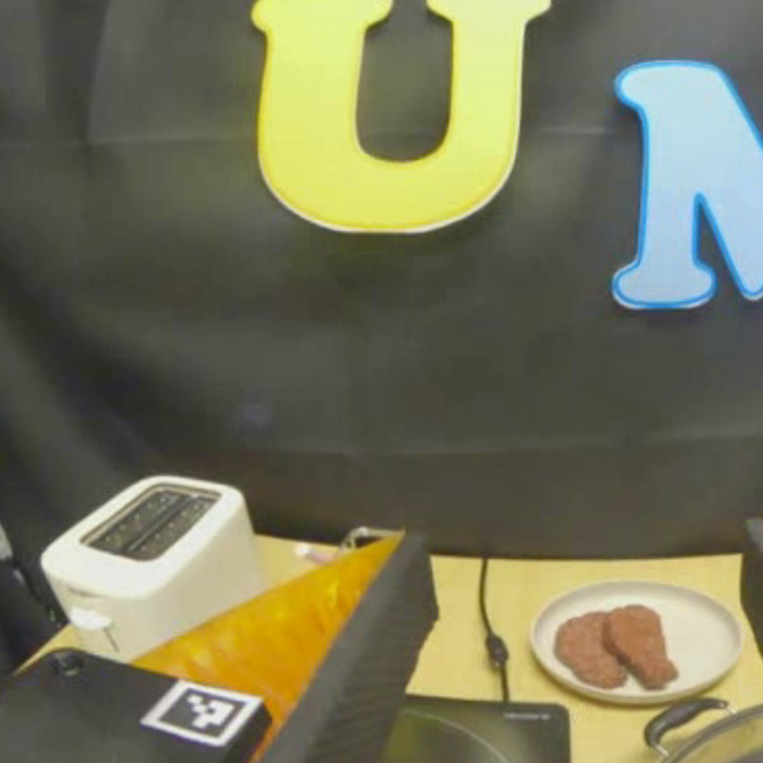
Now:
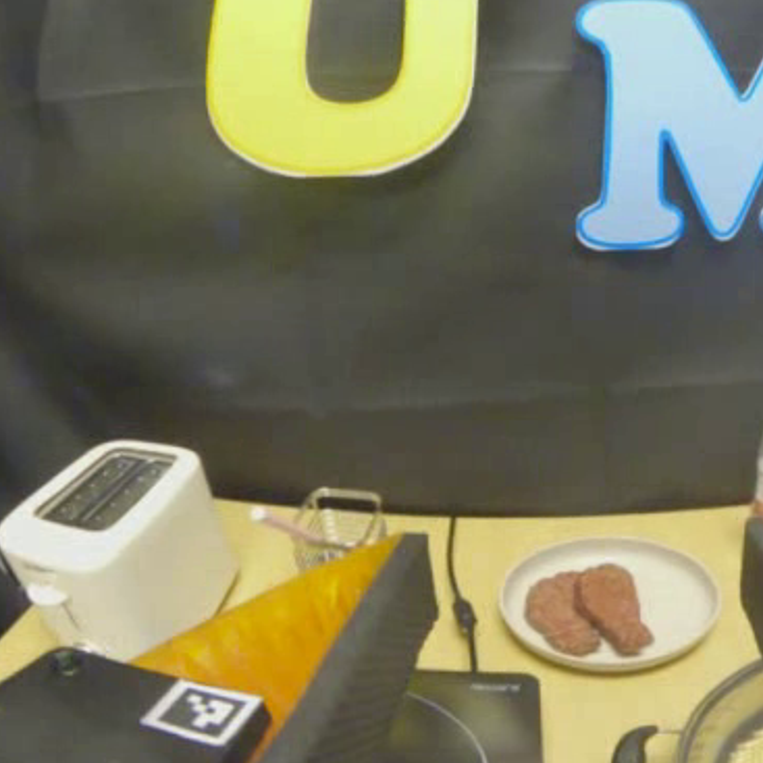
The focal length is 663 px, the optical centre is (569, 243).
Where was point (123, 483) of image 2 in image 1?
[167, 516]
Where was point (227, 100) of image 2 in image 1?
[278, 155]
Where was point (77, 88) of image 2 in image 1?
[128, 132]
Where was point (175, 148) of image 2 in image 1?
[226, 197]
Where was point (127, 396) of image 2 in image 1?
[171, 434]
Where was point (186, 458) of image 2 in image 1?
[229, 495]
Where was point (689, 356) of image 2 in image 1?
[718, 408]
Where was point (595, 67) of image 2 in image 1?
[633, 131]
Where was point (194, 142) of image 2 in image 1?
[245, 193]
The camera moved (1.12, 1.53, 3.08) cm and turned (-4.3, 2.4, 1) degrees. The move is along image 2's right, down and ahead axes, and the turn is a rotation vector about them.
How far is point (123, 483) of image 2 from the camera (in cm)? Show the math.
Same point in image 1: (167, 516)
Lens distortion: too large to triangulate
Depth ~ 46.4 cm
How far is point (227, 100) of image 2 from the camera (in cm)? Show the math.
Same point in image 1: (278, 155)
Lens distortion: too large to triangulate
Depth ~ 63.8 cm
